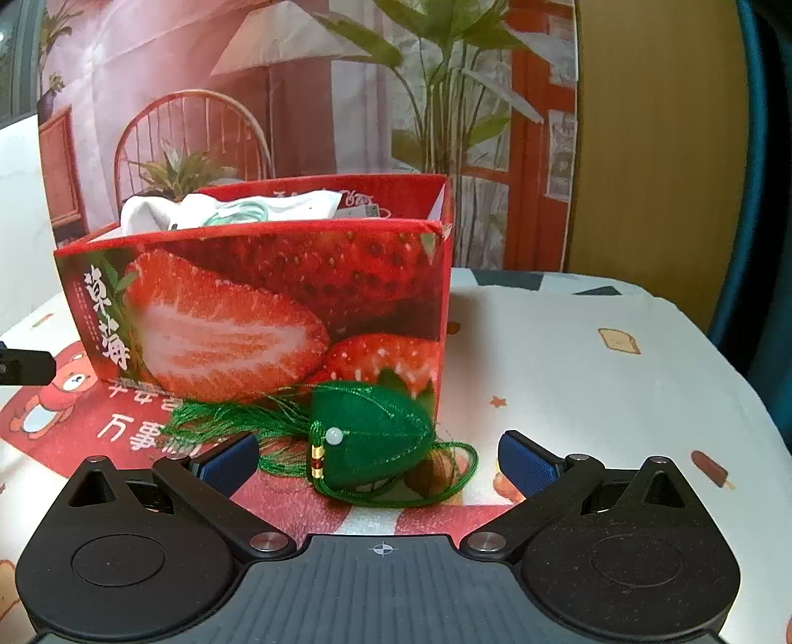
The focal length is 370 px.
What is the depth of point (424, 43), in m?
0.429
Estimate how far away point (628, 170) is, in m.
0.438
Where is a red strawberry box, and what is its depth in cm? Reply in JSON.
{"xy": [237, 311], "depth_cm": 20.1}
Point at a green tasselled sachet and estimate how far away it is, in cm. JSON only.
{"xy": [367, 434], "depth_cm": 16.7}
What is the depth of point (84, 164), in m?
0.596
